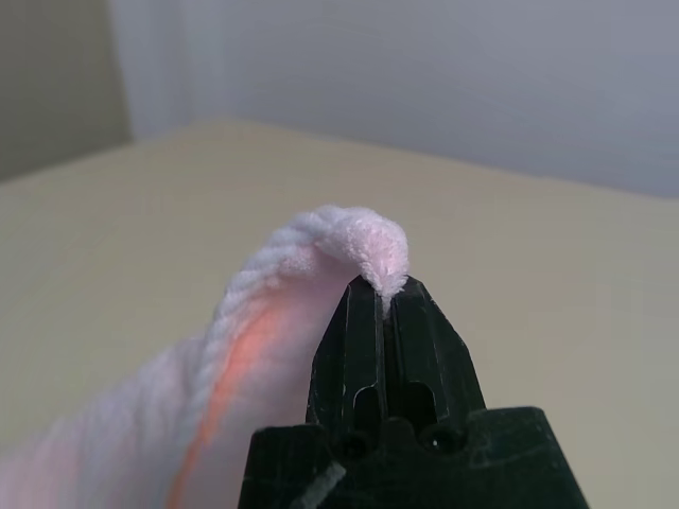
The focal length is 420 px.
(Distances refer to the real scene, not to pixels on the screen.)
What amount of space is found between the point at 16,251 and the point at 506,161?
712mm

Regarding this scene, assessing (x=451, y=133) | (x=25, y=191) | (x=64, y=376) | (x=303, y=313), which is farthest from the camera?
(x=451, y=133)

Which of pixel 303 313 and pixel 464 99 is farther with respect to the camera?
pixel 464 99

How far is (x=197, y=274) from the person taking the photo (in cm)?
44.8

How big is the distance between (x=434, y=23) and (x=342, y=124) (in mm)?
236

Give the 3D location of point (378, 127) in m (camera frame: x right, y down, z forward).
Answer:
(0.084, -0.240, 0.788)

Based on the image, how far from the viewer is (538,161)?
70.1 cm

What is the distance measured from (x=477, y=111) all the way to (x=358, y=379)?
725 millimetres

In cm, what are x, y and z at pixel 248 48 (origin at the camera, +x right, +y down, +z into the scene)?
(-17.0, -41.4, 83.0)

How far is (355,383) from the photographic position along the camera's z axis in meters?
0.081

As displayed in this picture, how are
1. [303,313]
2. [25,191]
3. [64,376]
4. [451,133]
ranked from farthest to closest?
[451,133], [25,191], [64,376], [303,313]

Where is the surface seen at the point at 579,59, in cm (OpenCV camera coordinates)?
(37.0, -29.3, 62.1)

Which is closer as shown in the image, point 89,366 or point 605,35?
point 89,366

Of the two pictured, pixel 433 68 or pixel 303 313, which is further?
pixel 433 68

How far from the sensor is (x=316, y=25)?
0.762m

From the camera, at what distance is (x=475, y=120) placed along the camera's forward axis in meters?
0.717

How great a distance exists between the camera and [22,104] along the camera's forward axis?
74.6 cm

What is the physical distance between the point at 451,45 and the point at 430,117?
0.119 m

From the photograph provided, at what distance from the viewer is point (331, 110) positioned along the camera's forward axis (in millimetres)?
809

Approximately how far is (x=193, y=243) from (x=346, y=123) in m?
0.440

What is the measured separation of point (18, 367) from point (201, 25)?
774 millimetres

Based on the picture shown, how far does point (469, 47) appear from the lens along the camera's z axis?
2.225 ft

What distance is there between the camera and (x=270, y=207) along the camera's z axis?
1.987 ft
